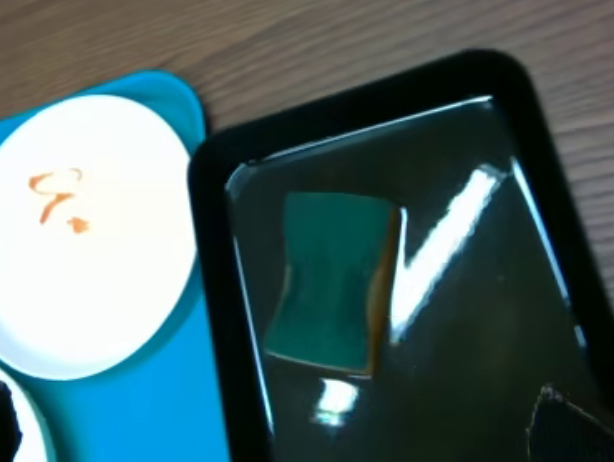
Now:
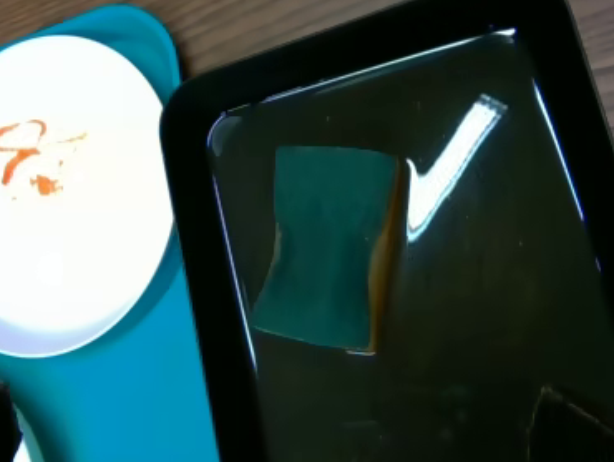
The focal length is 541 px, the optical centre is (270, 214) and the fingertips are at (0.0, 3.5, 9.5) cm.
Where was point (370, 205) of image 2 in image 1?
[368, 244]
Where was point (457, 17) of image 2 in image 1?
[441, 86]
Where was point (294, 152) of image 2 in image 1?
[302, 197]
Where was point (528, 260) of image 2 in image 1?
[507, 293]
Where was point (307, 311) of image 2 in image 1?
[312, 337]
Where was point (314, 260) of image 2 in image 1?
[319, 290]
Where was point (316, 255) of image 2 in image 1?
[321, 286]
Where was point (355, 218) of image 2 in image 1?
[355, 255]
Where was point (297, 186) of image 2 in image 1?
[305, 227]
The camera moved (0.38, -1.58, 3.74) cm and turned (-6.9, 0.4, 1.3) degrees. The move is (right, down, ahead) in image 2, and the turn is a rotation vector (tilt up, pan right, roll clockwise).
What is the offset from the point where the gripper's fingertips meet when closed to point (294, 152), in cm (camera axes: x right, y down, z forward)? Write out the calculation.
In image 1: (302, 197)
Lens distortion: small
Without the rotation = (302, 197) rotated by (6.9, -0.4, -1.3) degrees = (297, 131)
Parallax in y = 131 - 152 = -21 px
Pixels from centre = 131 - 214 = -83 px
Depth = (focal length · move down - pixels from centre · move ahead) / parallax = (541 · (-1.58) - (-83) · 3.74) / (-21) = (-854.78 - (-310.42)) / (-21) = -544.36 / (-21) = 25.9 cm
Right of the camera = (x - centre x) · depth / focal length = (294 - 270) · 25.9 / 541 = 1.1 cm
Down from the camera = (y - centre y) · depth / focal length = (152 - 214) · 25.9 / 541 = -3.0 cm
From the fingertips = (right, down, depth) - fingertips = (1.1, -3.0, 25.9) - (0.0, 3.5, 9.5) = (1.1, -6.5, 16.4) cm
If I closed now, would that point be between the fingertips? no
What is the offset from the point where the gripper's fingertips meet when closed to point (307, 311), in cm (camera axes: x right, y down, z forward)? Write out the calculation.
In image 1: (312, 337)
Lens distortion: small
Without the rotation = (312, 337) rotated by (6.9, -0.4, -1.3) degrees = (309, 269)
Parallax in y = 269 - 311 = -42 px
Pixels from centre = 269 - 214 = 55 px
Depth = (focal length · move down - pixels from centre · move ahead) / parallax = (541 · (-1.58) - 55 · 3.74) / (-42) = (-854.78 - 205.7) / (-42) = -1060.48 / (-42) = 25.2 cm
Right of the camera = (x - centre x) · depth / focal length = (307 - 270) · 25.2 / 541 = 1.7 cm
Down from the camera = (y - centre y) · depth / focal length = (311 - 214) · 25.2 / 541 = 4.5 cm
From the fingertips = (right, down, depth) - fingertips = (1.7, 4.5, 25.2) - (0.0, 3.5, 9.5) = (1.7, 1.0, 15.7) cm
If I closed now, would that point be between the fingertips? no
